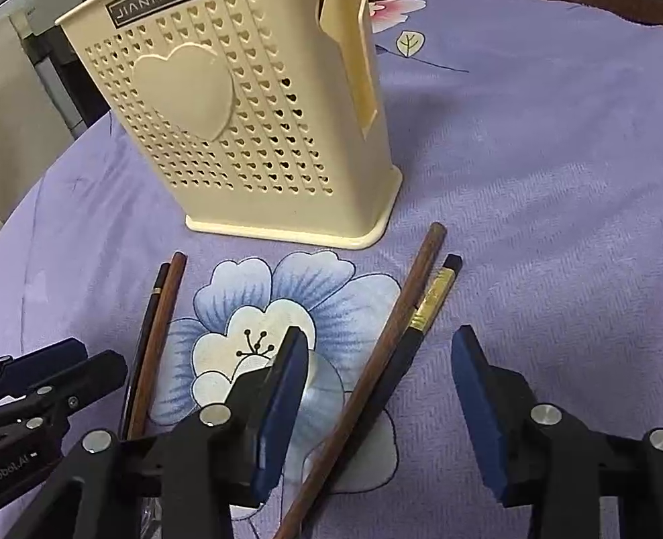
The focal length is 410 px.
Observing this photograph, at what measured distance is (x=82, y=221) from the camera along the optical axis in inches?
12.15

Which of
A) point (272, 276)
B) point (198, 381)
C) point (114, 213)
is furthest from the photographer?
point (114, 213)

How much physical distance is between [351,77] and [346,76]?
1.6 centimetres

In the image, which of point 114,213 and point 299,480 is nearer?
point 299,480

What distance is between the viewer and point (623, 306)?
138 millimetres

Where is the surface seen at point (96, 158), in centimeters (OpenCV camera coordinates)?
(-25.1, -10.9, 37.4)

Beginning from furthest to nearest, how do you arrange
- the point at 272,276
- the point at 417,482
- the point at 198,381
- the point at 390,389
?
1. the point at 272,276
2. the point at 198,381
3. the point at 390,389
4. the point at 417,482

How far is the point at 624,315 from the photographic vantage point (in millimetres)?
136

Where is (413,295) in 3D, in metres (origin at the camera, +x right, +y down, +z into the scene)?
(0.035, 0.012, 0.177)

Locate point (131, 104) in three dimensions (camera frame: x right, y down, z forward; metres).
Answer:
(-0.103, -0.079, 0.178)

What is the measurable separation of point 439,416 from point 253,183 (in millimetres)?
136

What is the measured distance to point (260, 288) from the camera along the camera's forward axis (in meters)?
0.21

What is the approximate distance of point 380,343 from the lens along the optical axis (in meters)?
0.17

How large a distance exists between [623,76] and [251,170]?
259 millimetres

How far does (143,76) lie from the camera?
0.16 metres

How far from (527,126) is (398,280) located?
0.432ft

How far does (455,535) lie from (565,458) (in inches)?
2.94

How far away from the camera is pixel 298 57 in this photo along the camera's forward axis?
0.13m

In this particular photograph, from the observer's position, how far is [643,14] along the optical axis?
34.9cm

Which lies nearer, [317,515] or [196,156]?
[317,515]

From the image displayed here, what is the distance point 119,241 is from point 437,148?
0.754 ft

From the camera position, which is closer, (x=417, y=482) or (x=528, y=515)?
(x=528, y=515)

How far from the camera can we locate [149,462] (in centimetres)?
7.5
